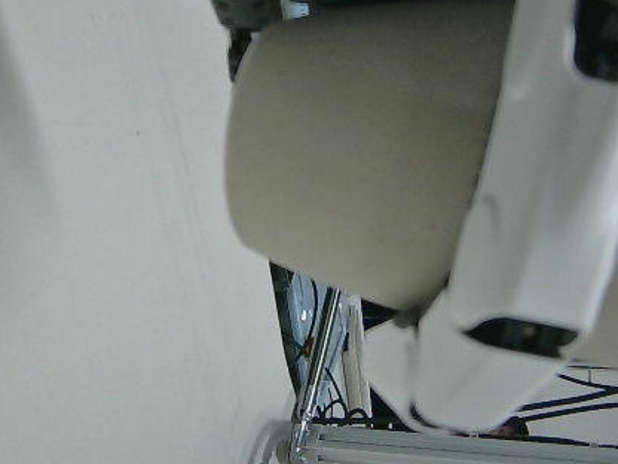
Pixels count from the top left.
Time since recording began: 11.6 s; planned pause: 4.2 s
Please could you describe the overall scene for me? A smooth beige object fills much of the upper middle of this close-up, with glossy white parts beside it on the right. A plain white surface covers the left side. Metal bars and dark cables can be seen towards the bottom.
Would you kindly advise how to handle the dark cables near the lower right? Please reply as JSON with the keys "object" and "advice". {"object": "dark cables", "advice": "Keep moving parts clear of them and avoid pulling or snagging them."}
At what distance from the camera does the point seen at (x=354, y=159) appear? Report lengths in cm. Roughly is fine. about 10 centimetres
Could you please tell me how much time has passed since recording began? 11.6 s have passed since recording began.
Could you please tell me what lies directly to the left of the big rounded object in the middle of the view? A broad, plain white surface lies directly to its left.
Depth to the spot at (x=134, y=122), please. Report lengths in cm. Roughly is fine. about 38 centimetres
